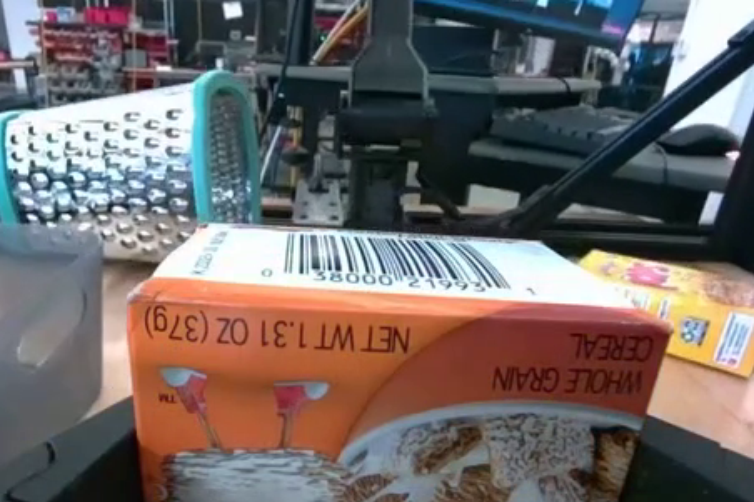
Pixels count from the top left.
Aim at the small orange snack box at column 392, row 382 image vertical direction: up
